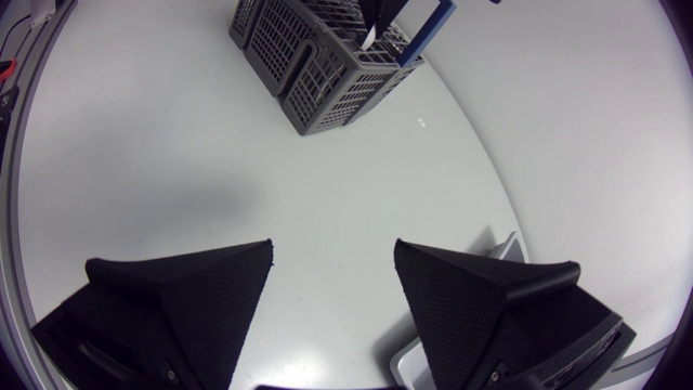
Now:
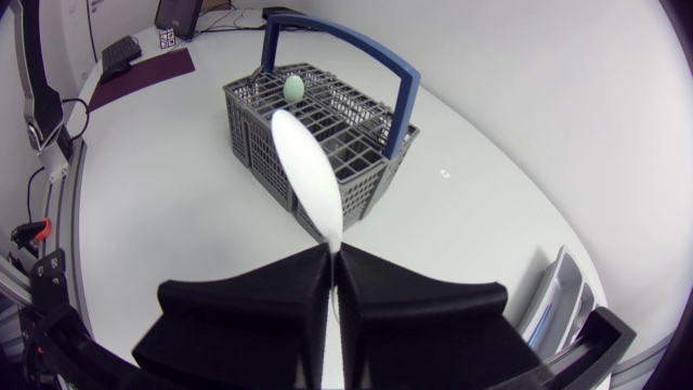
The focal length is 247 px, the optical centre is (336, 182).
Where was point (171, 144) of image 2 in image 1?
[169, 11]
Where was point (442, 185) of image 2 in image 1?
[417, 132]
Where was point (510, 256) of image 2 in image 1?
[464, 220]
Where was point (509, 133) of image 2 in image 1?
[487, 121]
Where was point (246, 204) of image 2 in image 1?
[230, 77]
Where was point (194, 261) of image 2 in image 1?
[158, 117]
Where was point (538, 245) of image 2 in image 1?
[489, 223]
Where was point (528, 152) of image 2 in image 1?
[500, 144]
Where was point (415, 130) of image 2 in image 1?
[421, 59]
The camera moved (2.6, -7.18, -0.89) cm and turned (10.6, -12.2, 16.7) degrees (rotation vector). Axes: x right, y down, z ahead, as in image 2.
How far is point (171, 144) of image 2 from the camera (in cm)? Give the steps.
Match in image 1: (169, 11)
Lens distortion: too large to triangulate
Depth ≈ 35.8 cm
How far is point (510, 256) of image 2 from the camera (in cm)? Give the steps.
Match in image 1: (464, 220)
Lens distortion: too large to triangulate
Depth ≈ 33.0 cm
